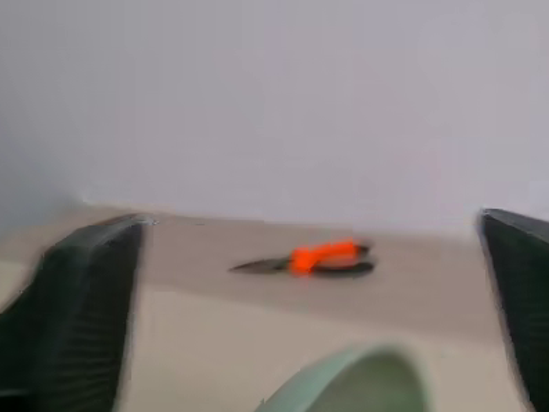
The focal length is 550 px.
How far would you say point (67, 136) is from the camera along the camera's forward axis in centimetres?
83.1

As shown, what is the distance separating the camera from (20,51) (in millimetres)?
808

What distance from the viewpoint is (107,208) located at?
0.86 metres

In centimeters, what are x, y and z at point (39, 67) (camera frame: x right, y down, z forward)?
(-35.2, -20.9, 80.5)

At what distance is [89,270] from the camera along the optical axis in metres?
0.07

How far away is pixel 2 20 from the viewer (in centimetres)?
80.0

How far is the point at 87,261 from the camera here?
0.07 metres

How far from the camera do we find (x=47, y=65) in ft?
2.62

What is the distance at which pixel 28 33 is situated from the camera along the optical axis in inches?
31.20

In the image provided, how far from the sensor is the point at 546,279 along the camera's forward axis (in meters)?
0.08

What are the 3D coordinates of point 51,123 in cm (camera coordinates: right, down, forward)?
(-34.5, -12.8, 83.5)

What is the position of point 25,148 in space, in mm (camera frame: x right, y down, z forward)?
(-405, -94, 875)
